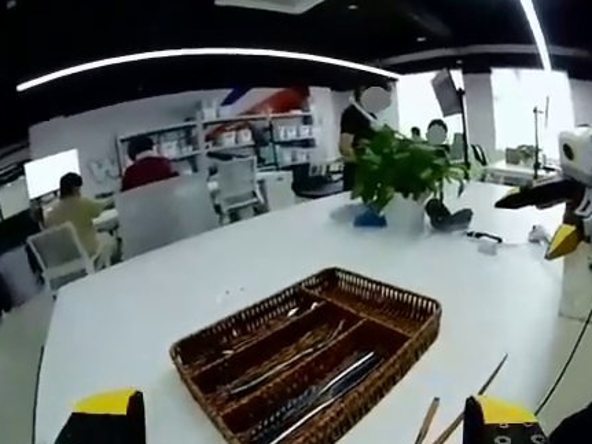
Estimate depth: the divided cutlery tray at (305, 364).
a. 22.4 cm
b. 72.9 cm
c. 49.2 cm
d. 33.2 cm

d

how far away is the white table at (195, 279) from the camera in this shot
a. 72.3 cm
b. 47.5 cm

a

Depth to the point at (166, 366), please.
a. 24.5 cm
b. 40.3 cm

b

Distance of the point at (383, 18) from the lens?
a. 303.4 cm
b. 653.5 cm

a

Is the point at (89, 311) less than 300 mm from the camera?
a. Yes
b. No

b

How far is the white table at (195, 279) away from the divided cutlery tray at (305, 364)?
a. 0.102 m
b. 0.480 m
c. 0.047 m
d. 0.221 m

b

